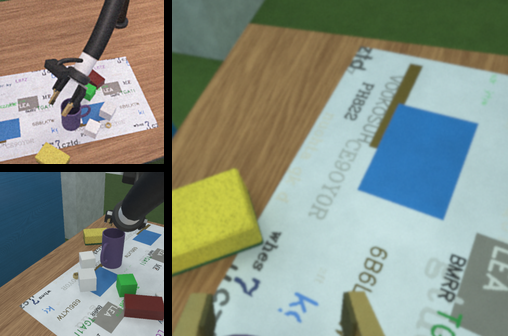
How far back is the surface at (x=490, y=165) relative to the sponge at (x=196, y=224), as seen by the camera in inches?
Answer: ~3.0 inches.
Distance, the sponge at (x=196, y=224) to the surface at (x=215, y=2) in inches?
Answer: ~62.5 inches.
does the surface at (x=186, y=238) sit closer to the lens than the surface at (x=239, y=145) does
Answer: Yes.
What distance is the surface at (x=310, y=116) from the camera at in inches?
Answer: ~13.5 inches.
